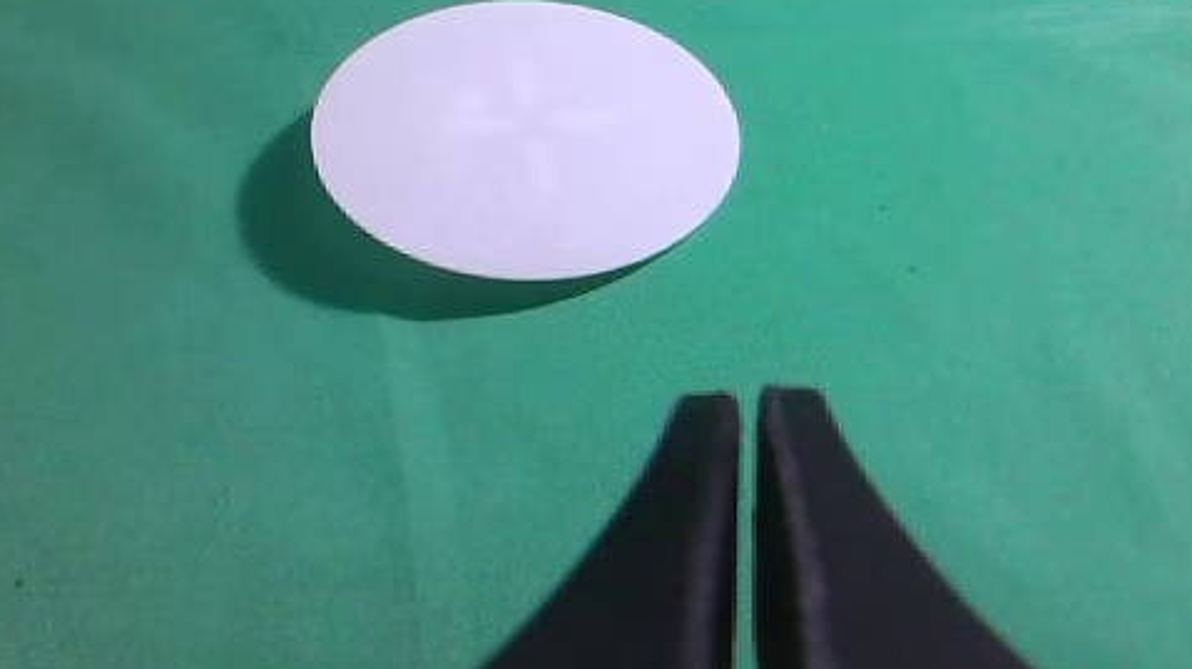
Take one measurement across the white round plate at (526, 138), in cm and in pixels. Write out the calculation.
Physical size ≈ 11.8 cm
Edges: (312, 140), (740, 140)
Apparent size = 740 - 312 = 428 px
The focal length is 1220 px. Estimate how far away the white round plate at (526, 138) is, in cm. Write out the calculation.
Depth = focal length * physical size / apparent size = 1220 * 11.8 / 428 = 33.6 cm
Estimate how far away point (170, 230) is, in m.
0.328
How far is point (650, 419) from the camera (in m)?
0.279
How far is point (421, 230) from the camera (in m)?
0.314
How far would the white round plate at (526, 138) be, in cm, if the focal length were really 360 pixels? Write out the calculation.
Depth = focal length * physical size / apparent size = 360 * 11.8 / 428 = 9.9 cm
